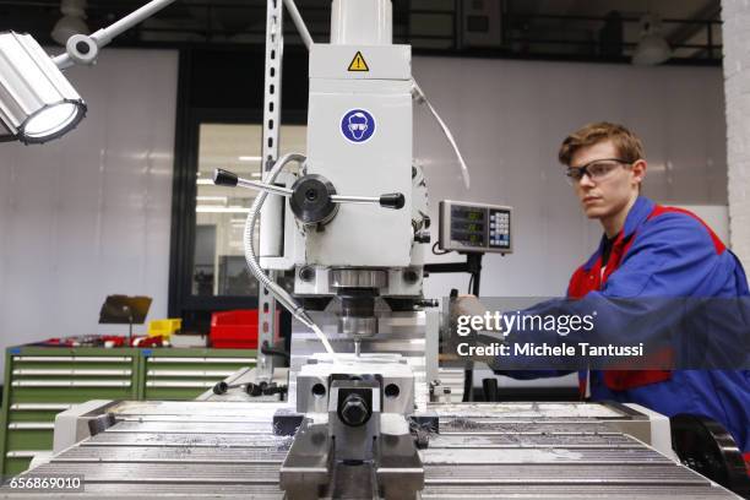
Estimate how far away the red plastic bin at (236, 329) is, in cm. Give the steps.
Edges: (209, 329), (258, 329)
Real span ≈ 24.9 cm
Apparent span = 258 - 209 = 49 px
Focal length ≈ 470 px
Distance from the camera = focal length * real span / apparent span = 470 * 24.9 / 49 = 238.8 cm
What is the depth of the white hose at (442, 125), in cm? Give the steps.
Edges: (412, 79), (470, 179)
Real span ≈ 22.1 cm
Apparent span = sqrt((470 - 412)^2 + (179 - 79)^2) = 116 px
Distance from the camera = focal length * real span / apparent span = 470 * 22.1 / 116 = 89.5 cm
